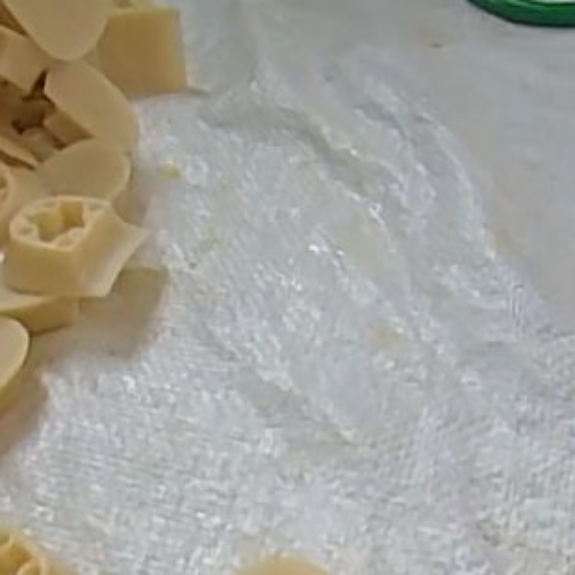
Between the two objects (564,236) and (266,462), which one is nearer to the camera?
(266,462)

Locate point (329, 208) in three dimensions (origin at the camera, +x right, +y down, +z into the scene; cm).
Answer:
(1.6, -3.0, 39.0)

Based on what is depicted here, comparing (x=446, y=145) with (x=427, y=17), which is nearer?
(x=446, y=145)

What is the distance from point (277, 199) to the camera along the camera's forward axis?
399mm

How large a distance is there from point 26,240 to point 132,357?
0.05 metres

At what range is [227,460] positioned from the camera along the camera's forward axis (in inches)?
12.53

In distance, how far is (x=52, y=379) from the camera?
1.150ft

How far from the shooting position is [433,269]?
0.36 meters

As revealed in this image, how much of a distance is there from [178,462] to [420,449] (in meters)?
0.07

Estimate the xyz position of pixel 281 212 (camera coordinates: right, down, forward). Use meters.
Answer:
(-0.002, -0.029, 0.393)

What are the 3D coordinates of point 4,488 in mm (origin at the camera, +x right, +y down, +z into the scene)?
(-85, 60, 323)

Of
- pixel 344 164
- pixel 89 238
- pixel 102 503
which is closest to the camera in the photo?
pixel 102 503

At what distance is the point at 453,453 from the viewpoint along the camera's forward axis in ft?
1.00

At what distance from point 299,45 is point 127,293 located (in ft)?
0.49

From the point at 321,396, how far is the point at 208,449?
0.04 metres

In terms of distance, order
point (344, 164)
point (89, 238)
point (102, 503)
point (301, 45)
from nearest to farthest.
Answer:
point (102, 503) → point (89, 238) → point (344, 164) → point (301, 45)

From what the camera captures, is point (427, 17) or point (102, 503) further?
point (427, 17)

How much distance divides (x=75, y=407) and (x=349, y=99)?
0.17 m

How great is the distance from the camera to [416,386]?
326 millimetres

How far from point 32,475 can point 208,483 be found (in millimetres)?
55

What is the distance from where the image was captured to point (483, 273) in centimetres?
34.2

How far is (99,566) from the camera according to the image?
0.30 m

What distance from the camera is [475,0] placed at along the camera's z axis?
0.48m
